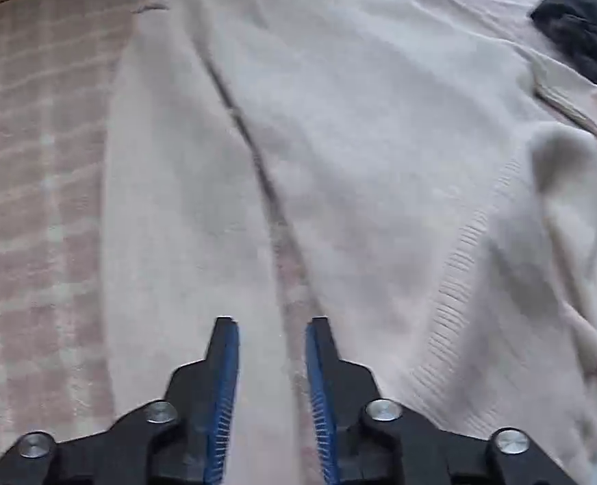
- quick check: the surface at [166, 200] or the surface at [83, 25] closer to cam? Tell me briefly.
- Going with the surface at [166, 200].
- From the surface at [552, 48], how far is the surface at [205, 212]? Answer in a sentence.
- That's roughly 52.3 cm.
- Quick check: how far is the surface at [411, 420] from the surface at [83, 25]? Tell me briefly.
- Straight line: 41.1 cm.
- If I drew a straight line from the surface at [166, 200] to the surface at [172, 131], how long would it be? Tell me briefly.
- Estimated: 5.8 cm.
